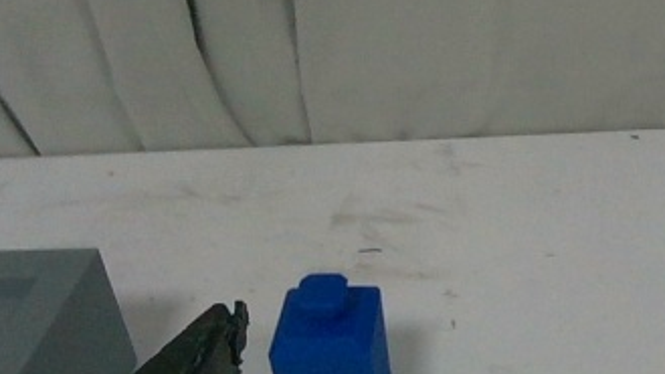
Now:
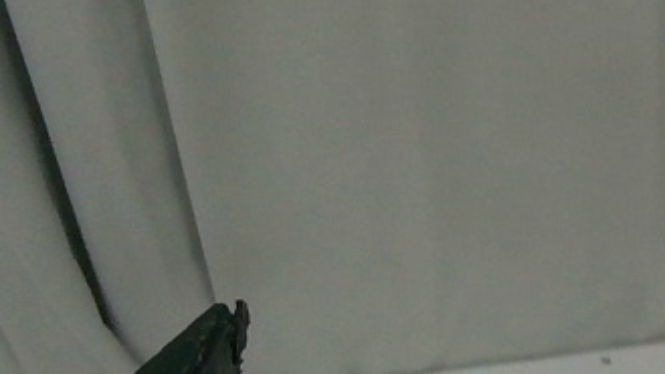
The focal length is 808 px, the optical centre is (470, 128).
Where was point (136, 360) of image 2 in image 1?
[218, 93]
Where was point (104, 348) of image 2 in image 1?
[194, 79]
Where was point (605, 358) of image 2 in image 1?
[633, 135]
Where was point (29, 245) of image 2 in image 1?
out of view
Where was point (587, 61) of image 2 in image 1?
out of view
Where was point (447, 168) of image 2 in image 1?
out of view
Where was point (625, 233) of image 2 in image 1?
out of view
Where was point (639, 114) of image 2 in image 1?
out of view
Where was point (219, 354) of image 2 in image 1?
on the gripper
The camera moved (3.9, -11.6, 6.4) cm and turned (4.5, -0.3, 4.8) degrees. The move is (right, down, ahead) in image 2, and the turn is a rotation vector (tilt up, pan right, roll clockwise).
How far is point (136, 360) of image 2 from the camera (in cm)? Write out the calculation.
In image 1: (218, 93)
Lens distortion: small
Corrected for the turn = (218, 93) rotated by (-4.5, 0.3, -4.8) degrees = (223, 177)
Disparity in y = 177 − 360 = -183 px
Pixels from centre = 177 − 128 = 49 px
Depth = (focal length × move down − pixels from centre × move ahead) / disparity = (808 × (-11.6) − 49 × 6.4) / (-183) = (-9372.8 − 313.6) / (-183) = -9686.4 / (-183) = 52.9 cm
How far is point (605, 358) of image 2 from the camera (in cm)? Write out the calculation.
In image 1: (633, 135)
Lens distortion: small
Corrected for the turn = (633, 135) rotated by (-4.5, 0.3, -4.8) degrees = (641, 185)
Disparity in y = 185 − 358 = -173 px
Pixels from centre = 185 − 128 = 57 px
Depth = (focal length × move down − pixels from centre × move ahead) / disparity = (808 × (-11.6) − 57 × 6.4) / (-173) = (-9372.8 − 364.8) / (-173) = -9737.6 / (-173) = 56.3 cm
